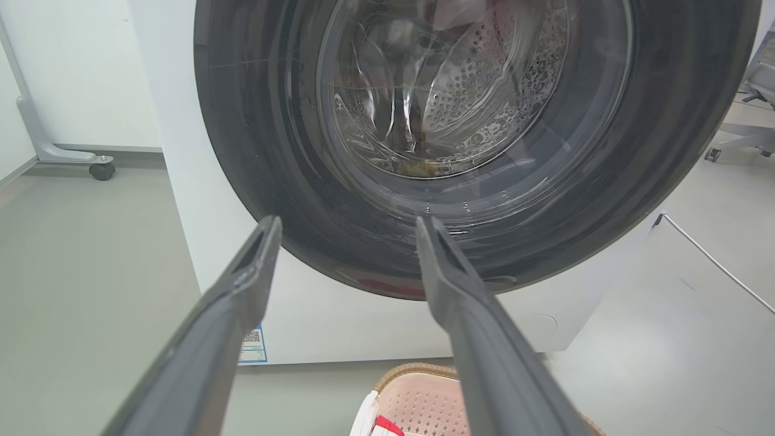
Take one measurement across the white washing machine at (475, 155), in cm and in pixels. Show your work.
Actual span ≈ 54.1 cm
Edge pixels: (165, 155), (699, 155)
Span in pixels = 699 - 165 = 534 px
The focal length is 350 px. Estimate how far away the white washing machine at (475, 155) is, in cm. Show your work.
Distance from the camera = focal length × actual span / span in pixels = 350 × 54.1 / 534 = 35.5 cm
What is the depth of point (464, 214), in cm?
40.4
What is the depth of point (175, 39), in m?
0.275
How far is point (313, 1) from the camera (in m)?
0.260
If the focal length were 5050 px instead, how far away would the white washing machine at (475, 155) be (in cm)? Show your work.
Distance from the camera = focal length × actual span / span in pixels = 5050 × 54.1 / 534 = 511.6 cm
